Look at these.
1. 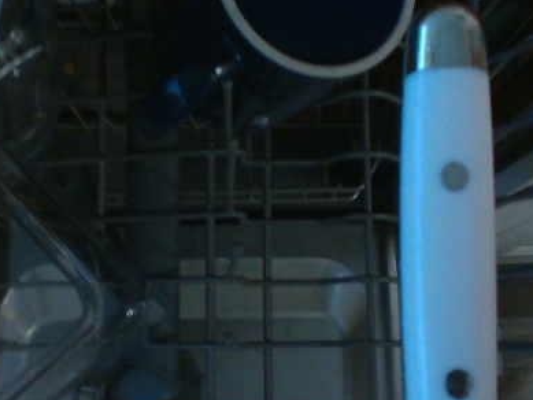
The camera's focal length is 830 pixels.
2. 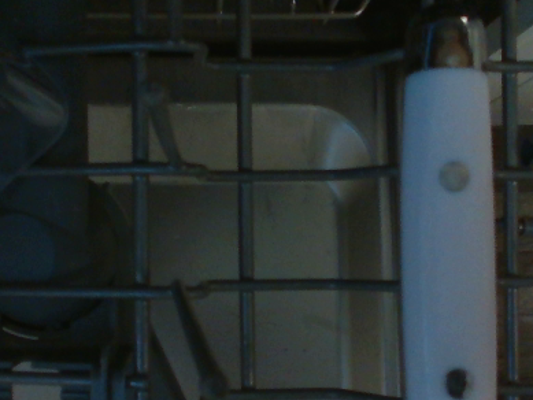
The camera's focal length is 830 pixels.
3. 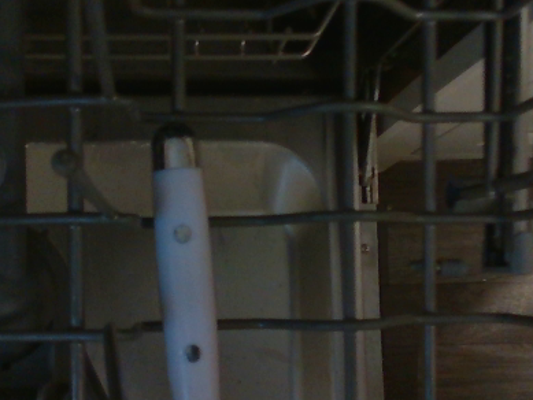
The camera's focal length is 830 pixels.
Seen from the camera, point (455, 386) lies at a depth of 35.7 inches.
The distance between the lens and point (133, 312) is 24.4 inches.
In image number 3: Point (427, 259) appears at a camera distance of 10.8 inches.
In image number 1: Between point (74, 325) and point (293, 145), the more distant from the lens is point (293, 145).
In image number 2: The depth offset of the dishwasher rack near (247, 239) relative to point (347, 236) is -15.4 inches.
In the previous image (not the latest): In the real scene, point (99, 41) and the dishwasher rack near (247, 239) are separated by 2.7 inches, point to point.
